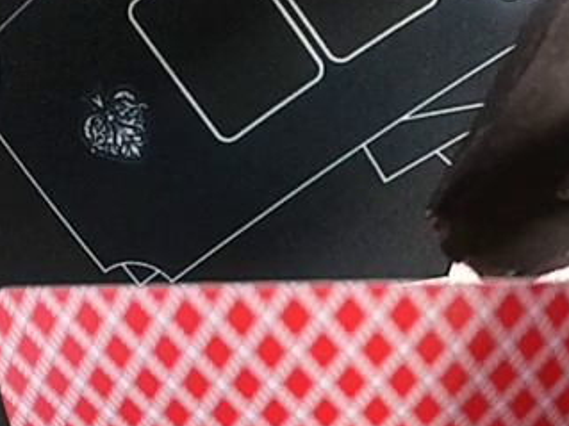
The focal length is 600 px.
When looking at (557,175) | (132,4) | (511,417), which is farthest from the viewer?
(132,4)

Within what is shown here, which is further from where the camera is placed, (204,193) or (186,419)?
(204,193)

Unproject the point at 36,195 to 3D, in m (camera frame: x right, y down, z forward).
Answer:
(-0.071, -0.006, 0.163)

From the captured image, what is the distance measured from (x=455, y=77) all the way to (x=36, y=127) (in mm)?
114

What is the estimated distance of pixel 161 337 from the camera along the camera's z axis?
4.3 centimetres

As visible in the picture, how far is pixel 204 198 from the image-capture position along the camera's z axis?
162 mm

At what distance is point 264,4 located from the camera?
14.8 centimetres

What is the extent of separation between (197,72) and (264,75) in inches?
0.69

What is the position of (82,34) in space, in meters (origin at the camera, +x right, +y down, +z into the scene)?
(-0.054, -0.048, 0.151)

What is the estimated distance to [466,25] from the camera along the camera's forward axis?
14.7 centimetres

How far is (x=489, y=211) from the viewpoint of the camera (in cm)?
6.7

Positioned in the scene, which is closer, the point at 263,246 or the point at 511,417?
the point at 511,417

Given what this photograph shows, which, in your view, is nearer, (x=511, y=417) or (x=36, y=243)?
(x=511, y=417)

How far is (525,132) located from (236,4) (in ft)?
0.343

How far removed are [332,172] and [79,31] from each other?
7.8 centimetres

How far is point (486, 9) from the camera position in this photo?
14.6cm

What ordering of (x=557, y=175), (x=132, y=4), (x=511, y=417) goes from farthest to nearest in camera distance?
(x=132, y=4) → (x=557, y=175) → (x=511, y=417)

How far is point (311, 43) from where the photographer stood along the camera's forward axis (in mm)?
150

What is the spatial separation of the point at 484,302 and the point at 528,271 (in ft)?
0.118

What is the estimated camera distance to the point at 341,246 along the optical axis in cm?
16.4

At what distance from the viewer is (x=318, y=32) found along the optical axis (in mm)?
149

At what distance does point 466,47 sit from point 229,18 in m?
0.061

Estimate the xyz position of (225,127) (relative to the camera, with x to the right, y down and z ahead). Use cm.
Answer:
(-1.6, -2.2, 15.7)
